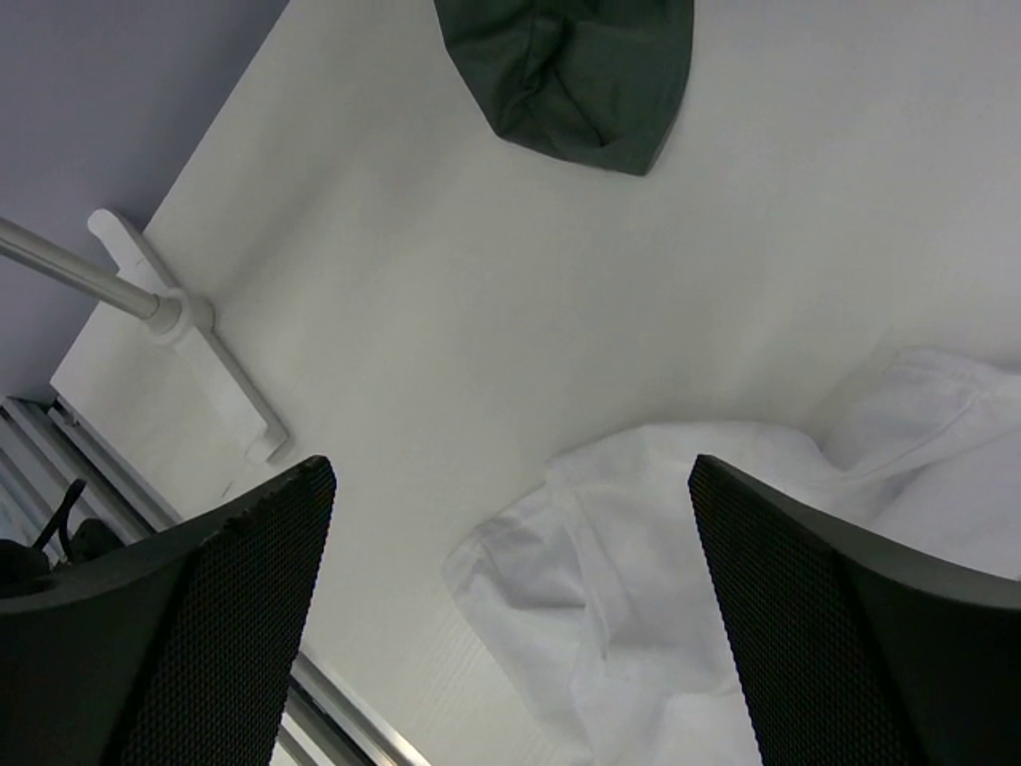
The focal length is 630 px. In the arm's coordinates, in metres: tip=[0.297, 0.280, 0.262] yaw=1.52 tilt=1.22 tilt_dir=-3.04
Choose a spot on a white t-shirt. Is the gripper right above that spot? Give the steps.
White t-shirt: pixel (670, 543)
Where the gripper would land: (670, 545)
Offset right in the picture ≈ 0.000 m
Offset up in the picture ≈ 0.002 m
Picture right, in the arm's axes = (cos(yaw), sin(yaw)) = (cos(1.52), sin(1.52)) = (0.051, 0.999)
Picture up, in the arm's axes = (-sin(yaw), cos(yaw)) = (-0.999, 0.051)
Move = offset right × picture right + offset up × picture up = 0.000 × (0.051, 0.999) + 0.002 × (-0.999, 0.051) = (-0.002, 0.000) m
Goal = tip + move = (0.297, 0.280) + (-0.002, 0.000) = (0.295, 0.280) m
Length of the move = √((-0.002)² + 0.000²) = 0.002 m
Lined up (within 0.02 m)? 0.002 < 0.02, so yes
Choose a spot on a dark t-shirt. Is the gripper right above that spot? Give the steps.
Dark t-shirt: pixel (575, 71)
Where the gripper would land: (670, 545)
Offset right in the picture ≈ -0.041 m
Offset up in the picture ≈ 0.350 m
Picture right, in the arm's axes = (cos(yaw), sin(yaw)) = (cos(1.52), sin(1.52)) = (0.051, 0.999)
Picture up, in the arm's axes = (-sin(yaw), cos(yaw)) = (-0.999, 0.051)
Move = offset right × picture right + offset up × picture up = -0.041 × (0.051, 0.999) + 0.350 × (-0.999, 0.051) = (-0.352, -0.023) m
Goal = tip + move = (0.297, 0.280) + (-0.352, -0.023) = (-0.055, 0.257) m
Length of the move = √((-0.352)² + (-0.023)²) = 0.353 m
Lined up (within 0.02 m)? 0.353 ≥ 0.02, so no
